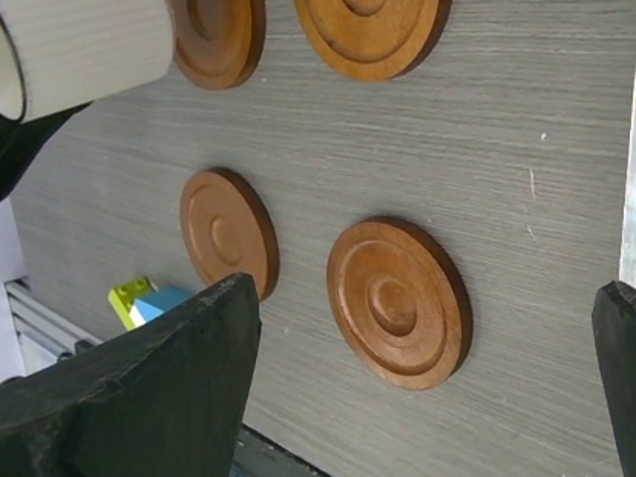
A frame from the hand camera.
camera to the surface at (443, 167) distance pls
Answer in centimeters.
35.6 cm
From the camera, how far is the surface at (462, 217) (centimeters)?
35.6 cm
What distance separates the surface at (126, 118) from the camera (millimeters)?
603 mm
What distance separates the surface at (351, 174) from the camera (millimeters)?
413 mm
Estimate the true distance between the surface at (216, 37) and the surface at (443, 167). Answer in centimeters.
19.6 cm
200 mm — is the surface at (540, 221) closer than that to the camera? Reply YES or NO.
NO
